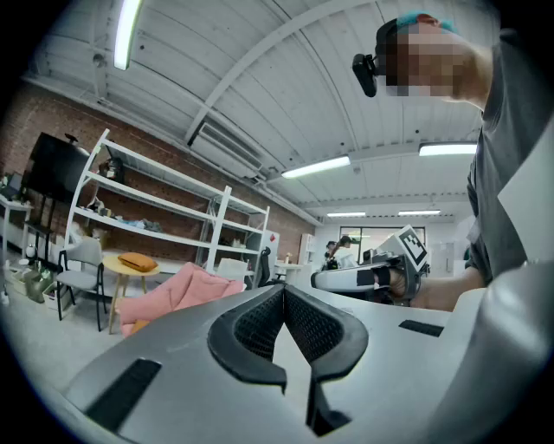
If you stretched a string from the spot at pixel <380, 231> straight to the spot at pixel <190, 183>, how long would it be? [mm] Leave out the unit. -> 6298
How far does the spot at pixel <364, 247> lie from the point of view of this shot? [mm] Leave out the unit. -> 4859
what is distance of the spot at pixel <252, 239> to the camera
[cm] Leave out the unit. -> 302.9
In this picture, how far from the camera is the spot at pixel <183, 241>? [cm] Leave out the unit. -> 158.3
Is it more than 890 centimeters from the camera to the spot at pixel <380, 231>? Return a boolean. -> false
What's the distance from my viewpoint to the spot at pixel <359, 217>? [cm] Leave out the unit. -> 523.5
